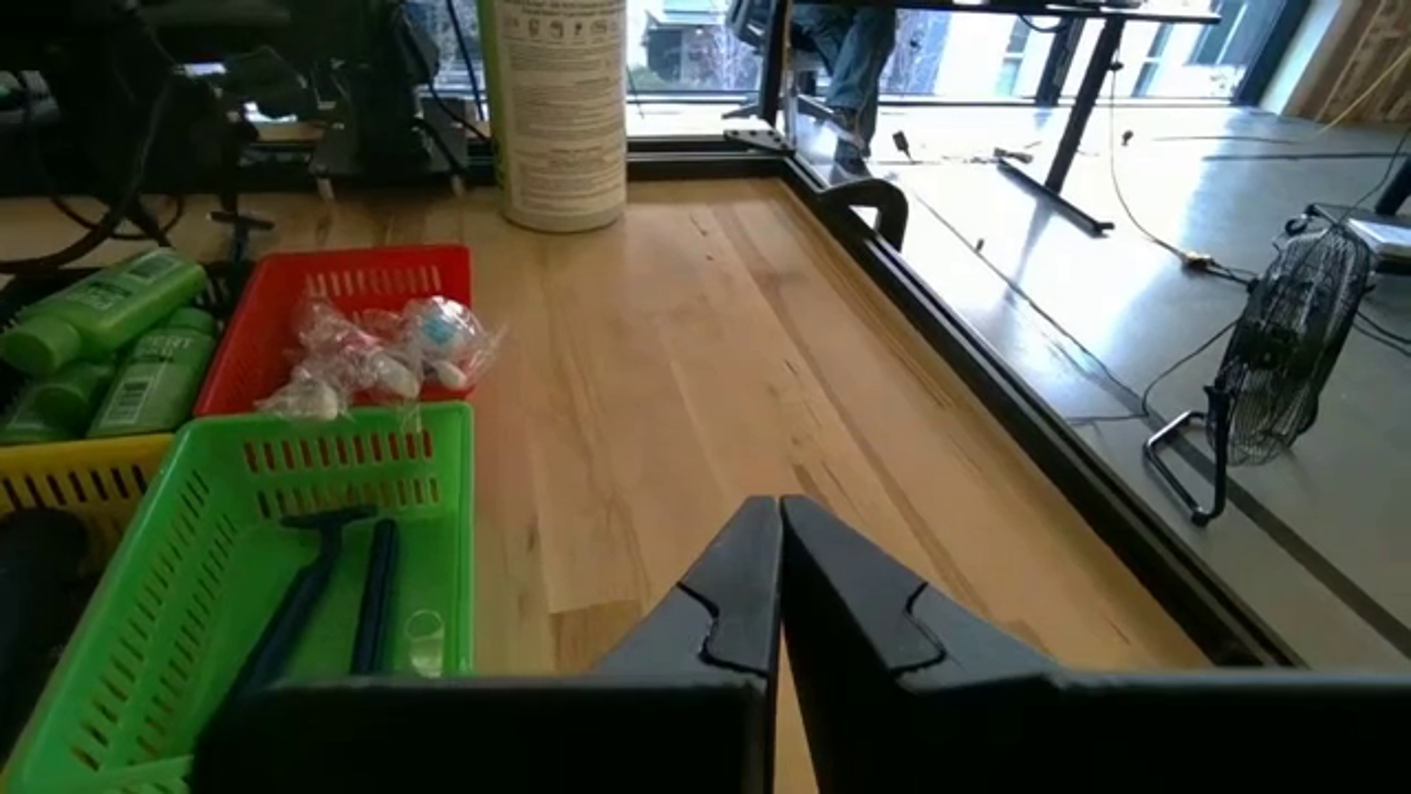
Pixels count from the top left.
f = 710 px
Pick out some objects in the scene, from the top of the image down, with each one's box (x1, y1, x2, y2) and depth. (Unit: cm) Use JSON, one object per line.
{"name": "white cylindrical canister", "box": [478, 0, 626, 232], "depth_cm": 51.1}
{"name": "black floor fan", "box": [1144, 223, 1376, 527], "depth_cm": 148.4}
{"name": "red plastic basket", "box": [194, 245, 472, 417], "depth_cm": 34.2}
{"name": "green bottle", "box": [0, 249, 207, 377], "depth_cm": 31.3}
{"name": "clear plastic wrapped item", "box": [403, 298, 503, 390], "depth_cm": 29.3}
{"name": "clear plastic wrapped item", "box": [298, 298, 421, 401], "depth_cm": 30.9}
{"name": "green bottle", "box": [88, 309, 216, 439], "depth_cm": 31.1}
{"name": "green bottle", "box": [35, 362, 117, 437], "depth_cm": 30.9}
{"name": "clear plastic wrapped item", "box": [256, 375, 348, 421], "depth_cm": 26.4}
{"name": "green bottle", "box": [0, 382, 77, 446], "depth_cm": 31.0}
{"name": "green plastic basket", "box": [7, 404, 474, 794], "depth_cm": 27.3}
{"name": "yellow plastic basket", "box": [0, 434, 172, 571], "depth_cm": 27.8}
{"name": "dark blue toothbrush", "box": [351, 518, 399, 675], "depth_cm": 26.5}

